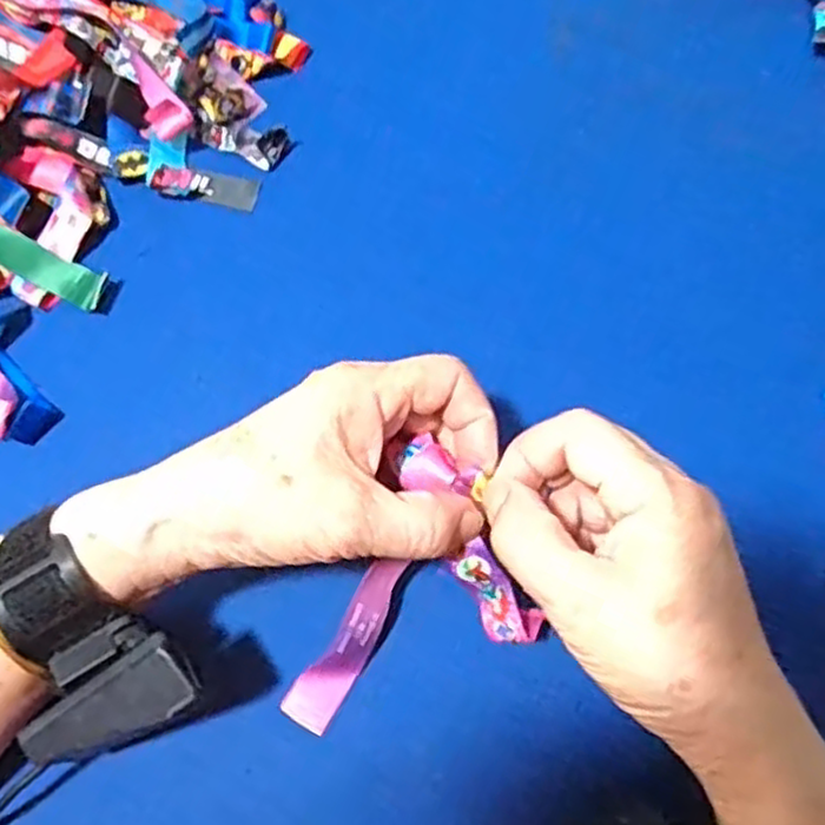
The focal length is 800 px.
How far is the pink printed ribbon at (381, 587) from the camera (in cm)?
32.9
